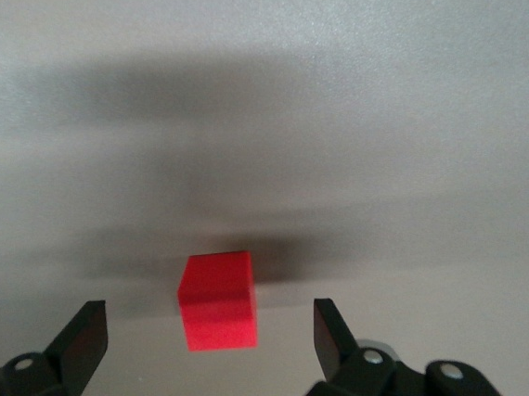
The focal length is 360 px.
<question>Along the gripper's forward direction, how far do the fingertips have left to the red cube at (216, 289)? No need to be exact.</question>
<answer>0.01 metres</answer>
